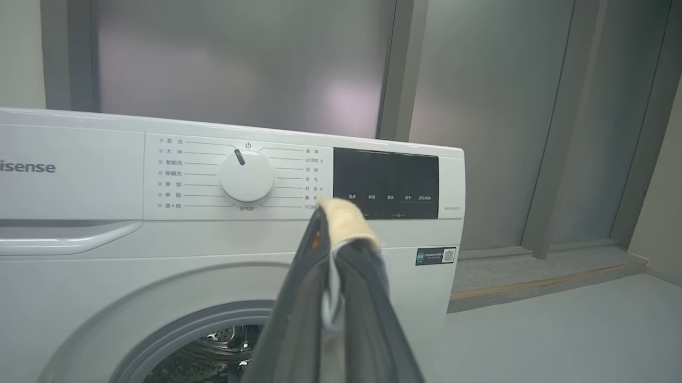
Q: Let me know the depth of pixel column 480, row 245. (Unit: cm) No need to be exact. Return JSON.
A: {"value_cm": 161}
Q: Calculate the distance from pixel column 480, row 245 to pixel column 115, row 285. (Unit: cm) No need to be exact. Return JSON.
A: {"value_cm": 177}
Q: Pixel column 521, row 367: more than 200 cm from the lens or not? Return JSON.
A: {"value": false}
Q: Find the depth of pixel column 148, row 359. (Unit: cm) No need to be exact. Return JSON.
A: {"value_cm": 28}
